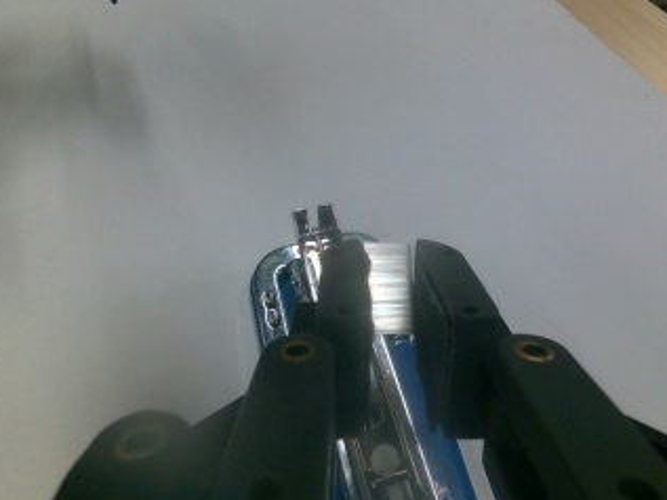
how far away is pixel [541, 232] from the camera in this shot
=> Approx. 199 millimetres
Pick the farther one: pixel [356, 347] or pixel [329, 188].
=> Pixel [329, 188]
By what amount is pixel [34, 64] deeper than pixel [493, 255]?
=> Approx. 102 millimetres
